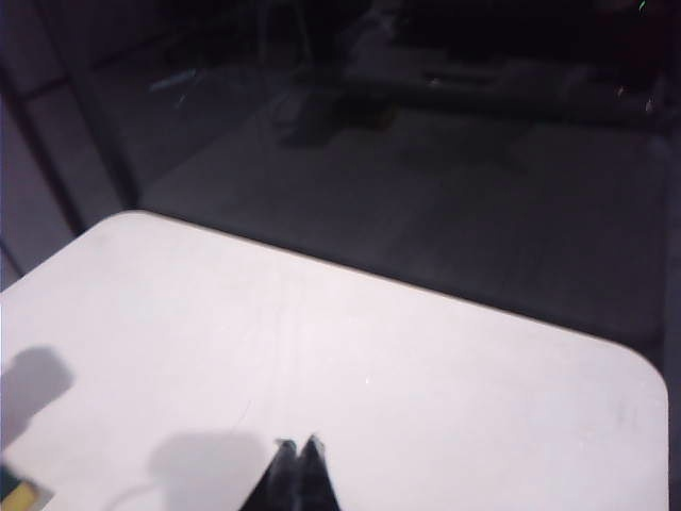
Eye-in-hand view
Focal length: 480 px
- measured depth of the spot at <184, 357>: 500 millimeters
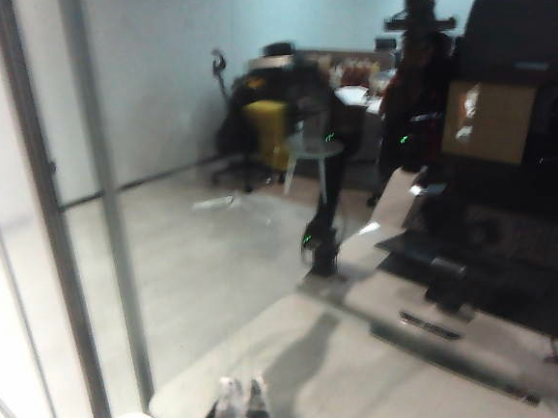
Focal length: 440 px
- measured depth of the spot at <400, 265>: 1219 millimeters
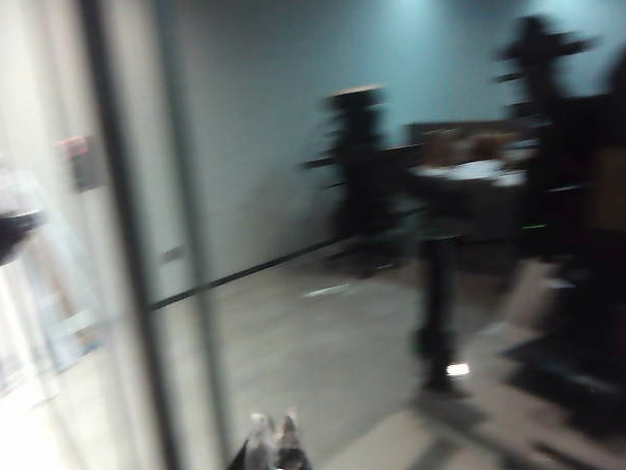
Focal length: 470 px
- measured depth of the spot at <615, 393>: 863 millimeters
